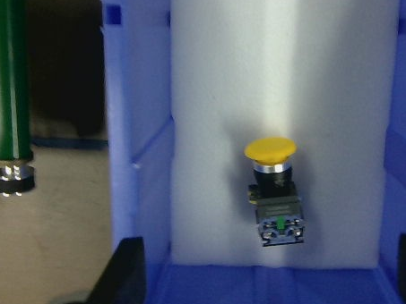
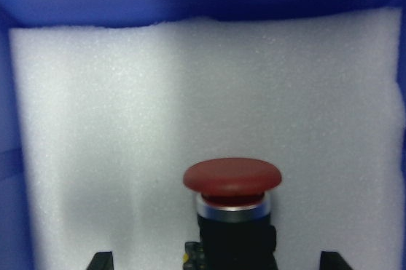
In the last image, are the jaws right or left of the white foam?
Right

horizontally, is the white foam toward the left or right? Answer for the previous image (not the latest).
Right

